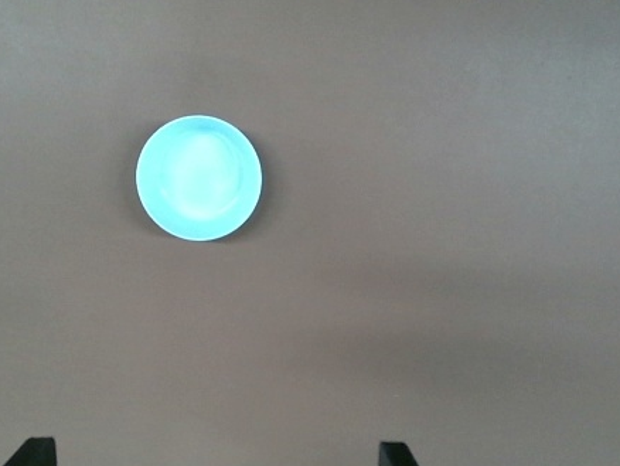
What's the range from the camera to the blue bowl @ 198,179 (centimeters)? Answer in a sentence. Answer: The blue bowl @ 198,179 appears at a camera distance of 55.9 cm.
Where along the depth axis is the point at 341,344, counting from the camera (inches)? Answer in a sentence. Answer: The distance between the lens and the point at 341,344 is 24.4 in.
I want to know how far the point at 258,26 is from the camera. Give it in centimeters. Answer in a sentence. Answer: From the viewpoint of this photo, the point at 258,26 is 54.5 cm away.
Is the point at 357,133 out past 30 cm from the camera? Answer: Yep.
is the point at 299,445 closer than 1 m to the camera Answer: Yep.
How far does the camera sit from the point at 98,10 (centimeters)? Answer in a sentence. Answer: The distance from the camera to the point at 98,10 is 52.3 cm.
